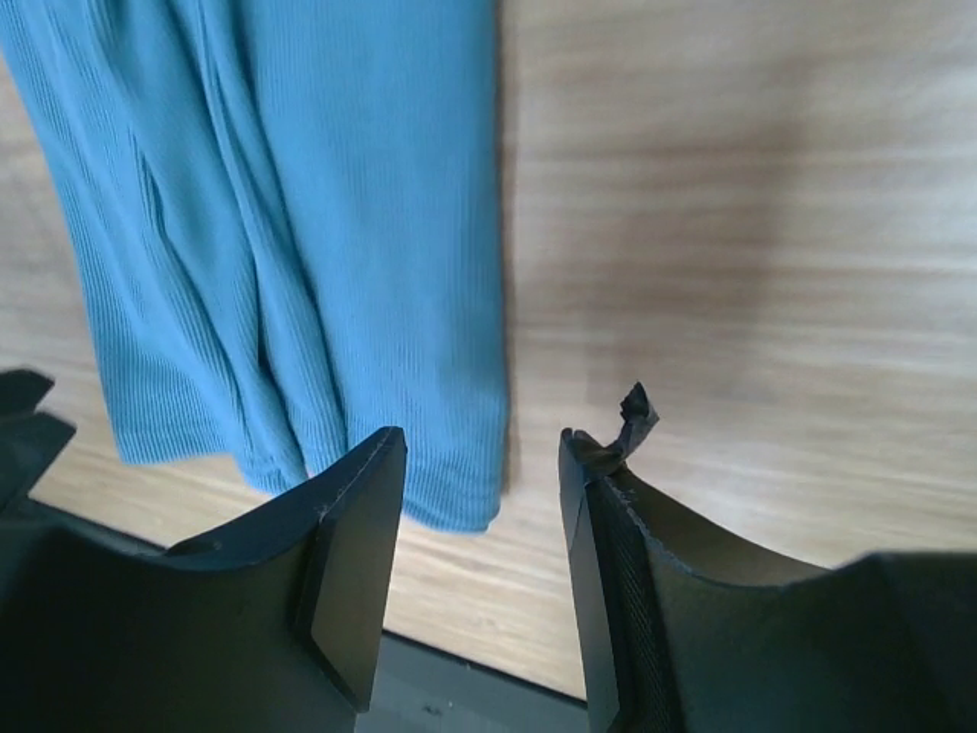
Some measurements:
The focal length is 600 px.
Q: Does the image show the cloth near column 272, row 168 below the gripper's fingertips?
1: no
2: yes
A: 1
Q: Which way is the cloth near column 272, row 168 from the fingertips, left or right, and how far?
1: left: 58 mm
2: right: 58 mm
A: 1
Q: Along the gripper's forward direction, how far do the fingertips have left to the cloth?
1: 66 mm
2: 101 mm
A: 1
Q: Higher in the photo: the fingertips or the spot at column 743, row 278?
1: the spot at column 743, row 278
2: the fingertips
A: 1
